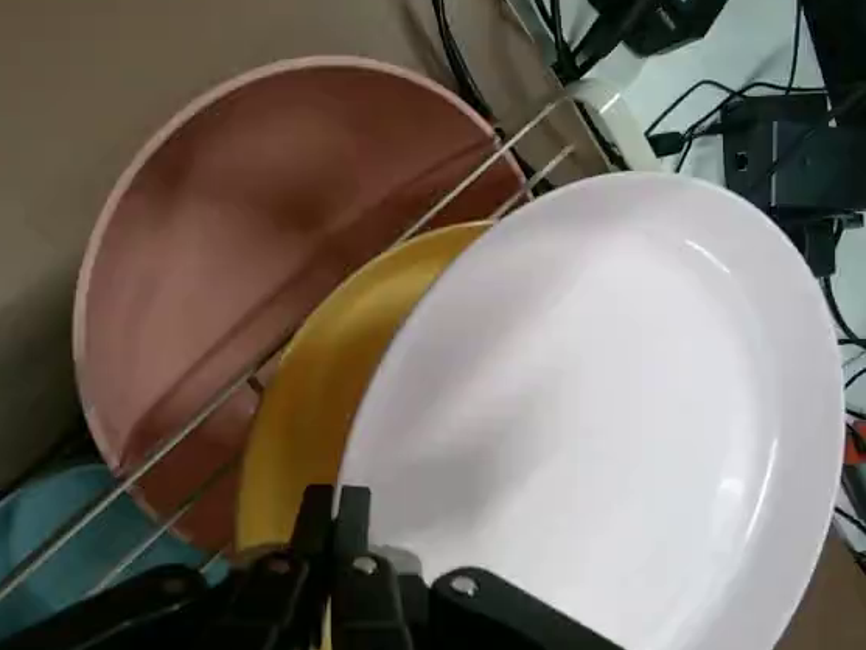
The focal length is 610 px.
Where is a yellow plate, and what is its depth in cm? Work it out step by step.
Location: (324, 363)
Opposite edges: (235, 538), (419, 235)
Apparent size = sqrt((419 - 235)^2 + (538 - 235)^2) = 354 px
Actual size: about 10.7 cm
Depth = focal length * actual size / apparent size = 610 * 10.7 / 354 = 18.4 cm
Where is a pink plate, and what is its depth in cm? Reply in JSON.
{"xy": [602, 425], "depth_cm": 19.3}
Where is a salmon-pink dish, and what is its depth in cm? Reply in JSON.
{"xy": [261, 238], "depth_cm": 31.9}
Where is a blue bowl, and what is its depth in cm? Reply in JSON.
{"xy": [45, 510], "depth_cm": 26.8}
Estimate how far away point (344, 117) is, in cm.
25.4
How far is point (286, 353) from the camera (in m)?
0.18
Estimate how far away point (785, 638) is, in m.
0.55
